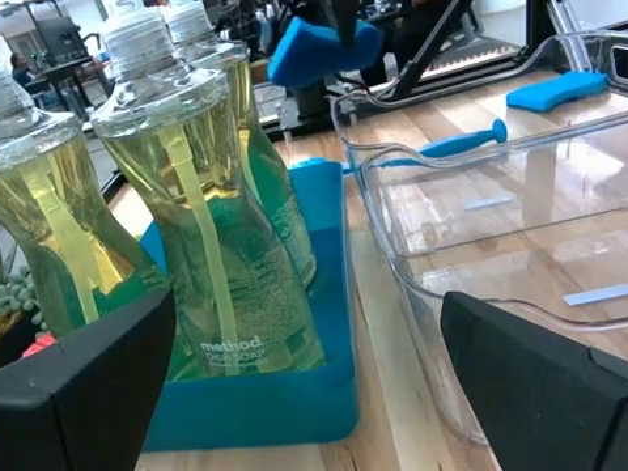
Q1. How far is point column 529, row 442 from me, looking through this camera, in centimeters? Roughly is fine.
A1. 8 centimeters

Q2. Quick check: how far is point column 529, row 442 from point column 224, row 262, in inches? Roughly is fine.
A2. 6 inches

